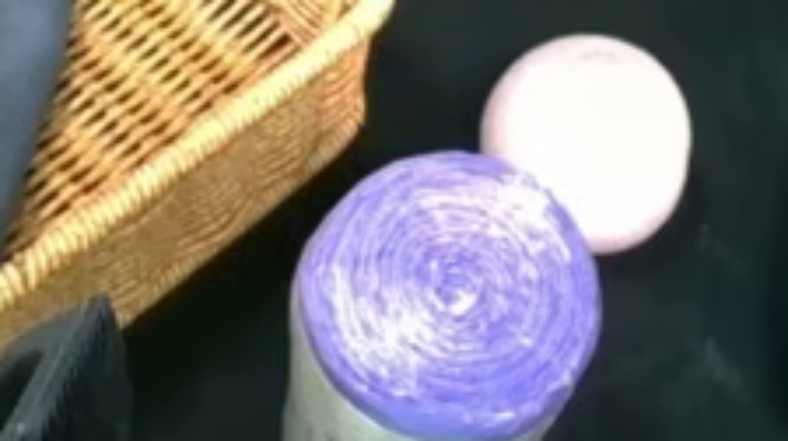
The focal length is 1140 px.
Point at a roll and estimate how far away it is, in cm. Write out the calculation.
Pixel: (446, 313)
Edge pixels: (299, 269), (544, 432)
Span in the image = √((544 − 299)² + (432 − 269)²) = 294 px
Real span ≈ 6.0 cm
Depth = focal length × real span ÷ span in the image = 1140 × 6.0 ÷ 294 = 23.3 cm
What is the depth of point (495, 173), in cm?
23.9
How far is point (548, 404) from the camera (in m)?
0.23
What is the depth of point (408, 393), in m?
0.22
